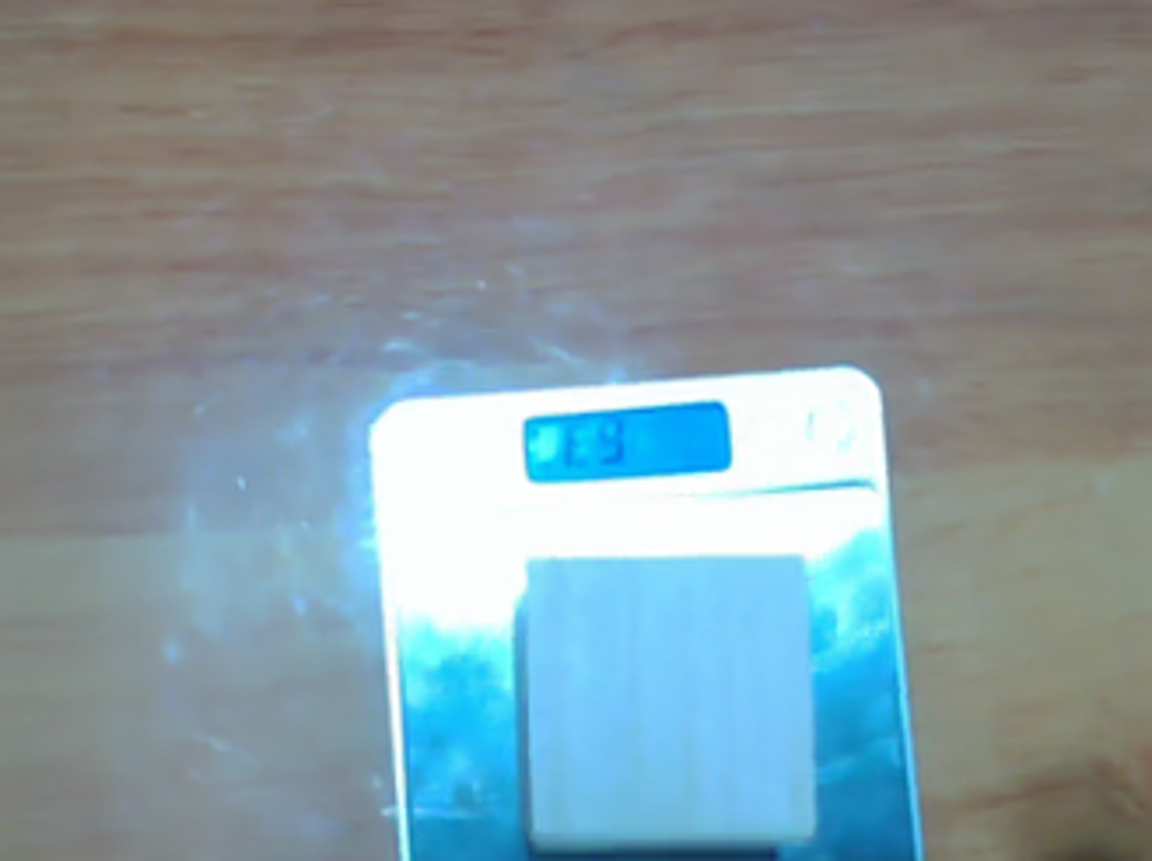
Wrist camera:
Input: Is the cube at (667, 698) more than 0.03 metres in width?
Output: yes
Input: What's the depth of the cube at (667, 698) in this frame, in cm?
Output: approx. 26.9 centimetres
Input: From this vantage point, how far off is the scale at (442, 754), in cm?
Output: approx. 32.4 centimetres
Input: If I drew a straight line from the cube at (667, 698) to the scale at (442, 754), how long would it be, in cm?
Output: approx. 6.7 centimetres
